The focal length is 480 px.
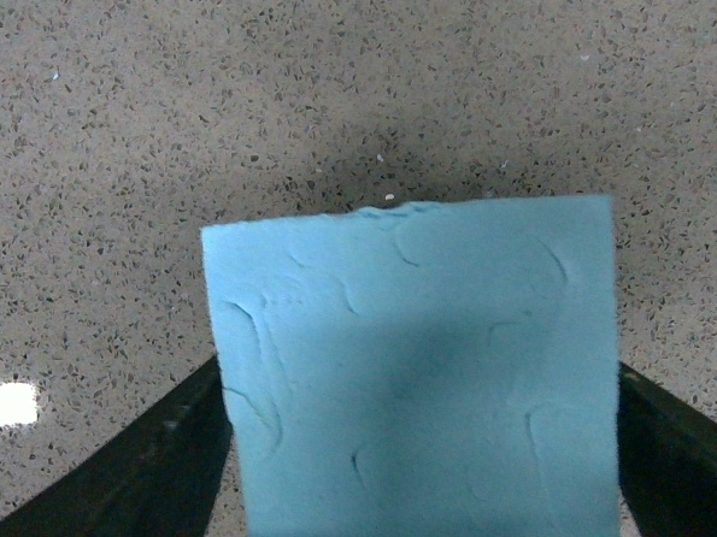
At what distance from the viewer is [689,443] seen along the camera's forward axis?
2.75 inches

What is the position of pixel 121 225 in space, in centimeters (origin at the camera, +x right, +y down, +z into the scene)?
(-9.3, -1.7, 18.9)

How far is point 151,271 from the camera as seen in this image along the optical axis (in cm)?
18.9

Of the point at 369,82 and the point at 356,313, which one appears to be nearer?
the point at 356,313

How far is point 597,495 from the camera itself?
0.235 ft

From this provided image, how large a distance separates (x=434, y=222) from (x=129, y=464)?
0.055 m

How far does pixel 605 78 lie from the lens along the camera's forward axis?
0.621ft

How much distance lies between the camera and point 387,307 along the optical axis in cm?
7.1

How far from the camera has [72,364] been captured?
189mm

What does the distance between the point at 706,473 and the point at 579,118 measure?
15.5 cm

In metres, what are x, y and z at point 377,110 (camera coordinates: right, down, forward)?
(0.008, -0.062, 0.189)

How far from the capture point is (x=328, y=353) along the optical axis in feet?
0.234

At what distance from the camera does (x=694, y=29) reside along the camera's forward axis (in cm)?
18.9

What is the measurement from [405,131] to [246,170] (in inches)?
2.52

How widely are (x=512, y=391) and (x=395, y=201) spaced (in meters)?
0.126

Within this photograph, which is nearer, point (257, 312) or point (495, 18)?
point (257, 312)

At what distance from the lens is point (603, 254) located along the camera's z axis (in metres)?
0.070

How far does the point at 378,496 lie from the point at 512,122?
0.160 meters

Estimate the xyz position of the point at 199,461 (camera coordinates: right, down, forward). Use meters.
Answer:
(-0.026, 0.032, 0.079)

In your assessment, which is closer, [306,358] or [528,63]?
[306,358]
